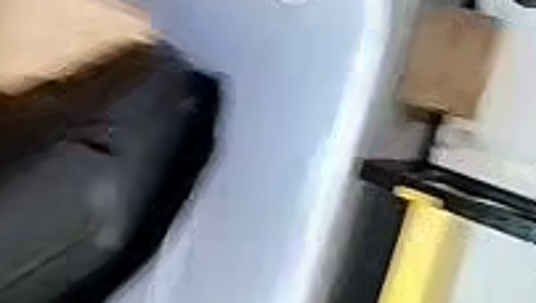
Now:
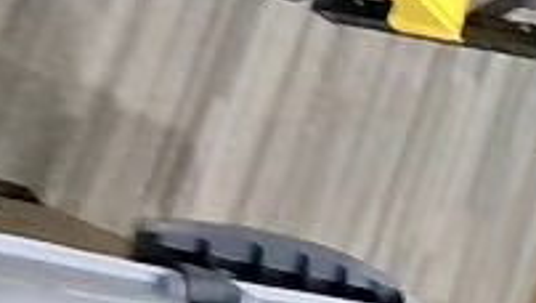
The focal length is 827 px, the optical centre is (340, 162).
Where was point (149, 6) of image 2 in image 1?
out of view
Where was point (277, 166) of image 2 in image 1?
out of view
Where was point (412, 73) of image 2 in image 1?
out of view
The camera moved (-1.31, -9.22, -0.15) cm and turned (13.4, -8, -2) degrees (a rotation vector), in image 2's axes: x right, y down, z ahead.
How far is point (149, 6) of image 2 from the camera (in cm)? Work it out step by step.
Same point in image 1: out of view, so can't triangulate
Estimated depth ~ 71.5 cm
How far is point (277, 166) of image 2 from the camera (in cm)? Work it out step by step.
Same point in image 1: out of view, so can't triangulate
Estimated depth ~ 88.0 cm
